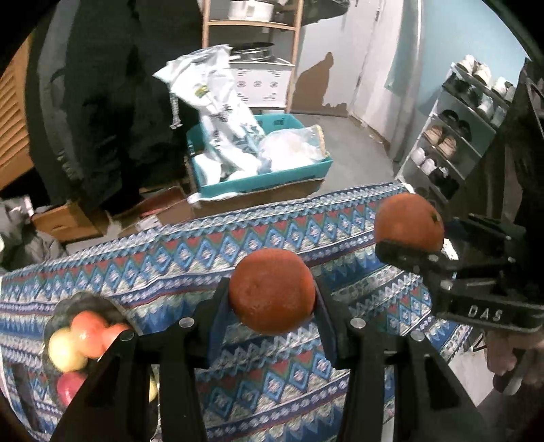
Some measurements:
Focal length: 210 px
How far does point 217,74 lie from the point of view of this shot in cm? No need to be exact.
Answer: 40 centimetres
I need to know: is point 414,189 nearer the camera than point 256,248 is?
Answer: no
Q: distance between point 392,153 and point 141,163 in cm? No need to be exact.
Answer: 153 centimetres
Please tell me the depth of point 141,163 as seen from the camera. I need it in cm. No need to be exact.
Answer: 47 centimetres
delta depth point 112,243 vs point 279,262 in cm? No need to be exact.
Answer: 17 centimetres
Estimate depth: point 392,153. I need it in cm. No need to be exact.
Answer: 127 centimetres
